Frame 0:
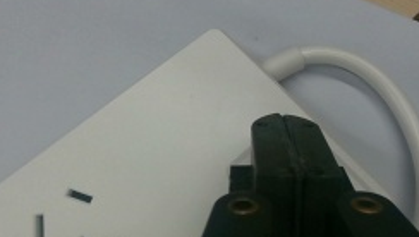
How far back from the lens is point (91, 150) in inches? around 4.7 in
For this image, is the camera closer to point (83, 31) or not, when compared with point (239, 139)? no
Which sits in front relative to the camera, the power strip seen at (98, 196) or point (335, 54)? the power strip seen at (98, 196)
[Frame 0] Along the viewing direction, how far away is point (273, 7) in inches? around 6.4 in
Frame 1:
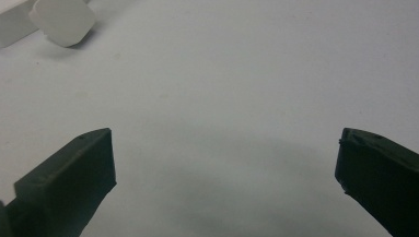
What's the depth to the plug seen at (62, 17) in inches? around 6.9 in
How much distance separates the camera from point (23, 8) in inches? around 7.4 in
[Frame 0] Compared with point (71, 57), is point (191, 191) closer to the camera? yes
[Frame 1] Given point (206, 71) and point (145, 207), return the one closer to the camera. point (145, 207)
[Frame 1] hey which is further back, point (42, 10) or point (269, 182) point (42, 10)
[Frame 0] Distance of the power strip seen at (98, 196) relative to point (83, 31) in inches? around 3.3 in
